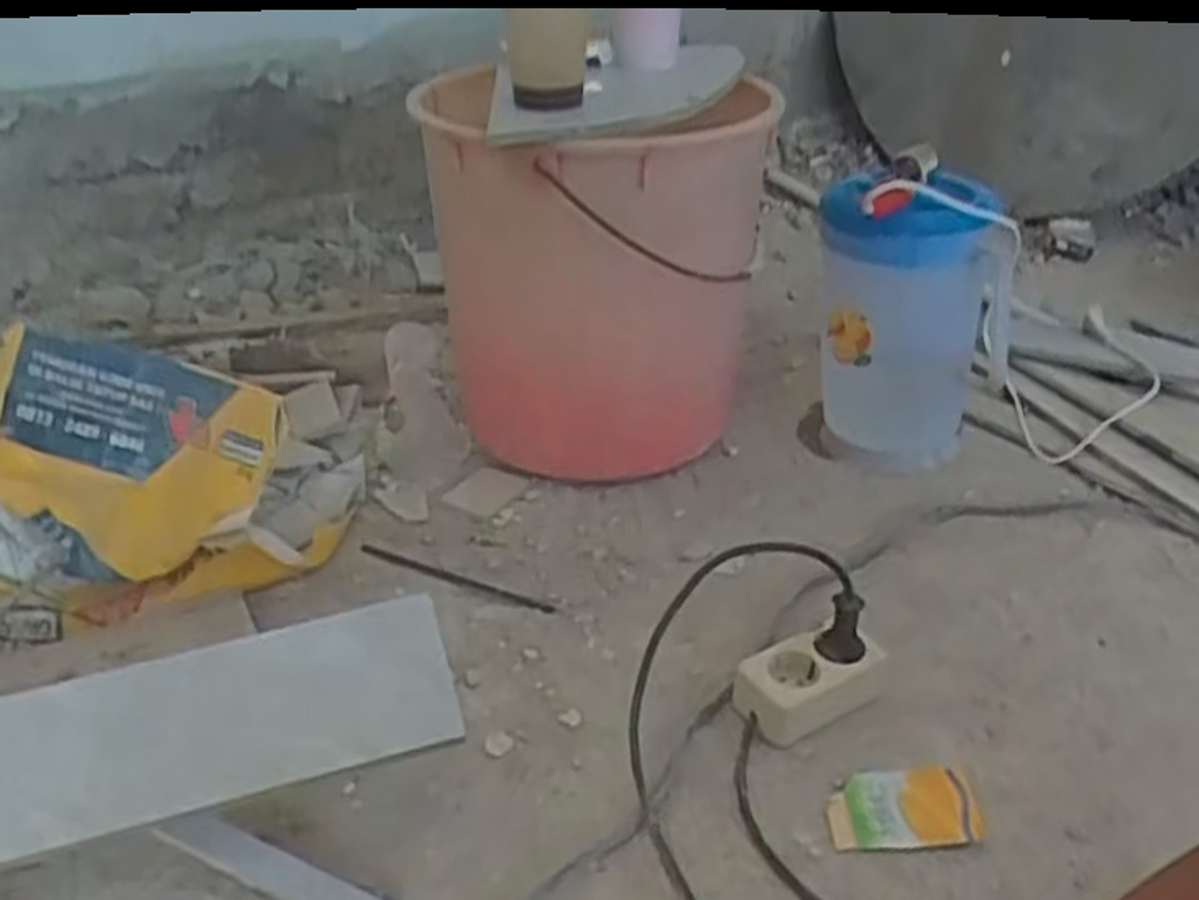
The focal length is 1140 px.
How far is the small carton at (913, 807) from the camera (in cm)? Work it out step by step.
Edges: (826, 819), (977, 803)
Actual size ~ 10.1 cm
Apparent size = sqrt((977 - 826)**2 + (819 - 803)**2) = 152 px
Distance = focal length * actual size / apparent size = 1140 * 10.1 / 152 = 75.8 cm
